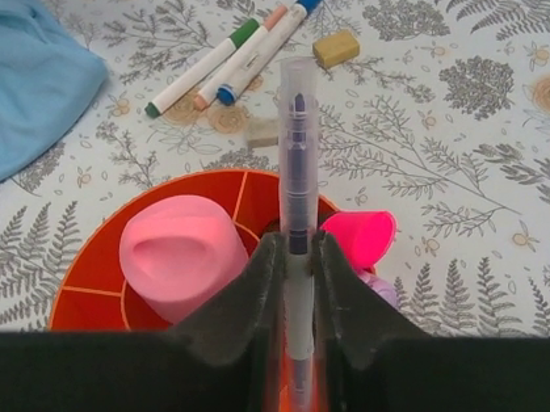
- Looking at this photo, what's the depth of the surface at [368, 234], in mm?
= 204
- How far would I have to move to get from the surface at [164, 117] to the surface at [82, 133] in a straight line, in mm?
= 66
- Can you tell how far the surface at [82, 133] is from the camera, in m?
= 0.409
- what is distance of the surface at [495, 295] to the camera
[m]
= 0.310
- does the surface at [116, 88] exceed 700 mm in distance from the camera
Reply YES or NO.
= NO
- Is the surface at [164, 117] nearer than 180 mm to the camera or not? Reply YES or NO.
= NO
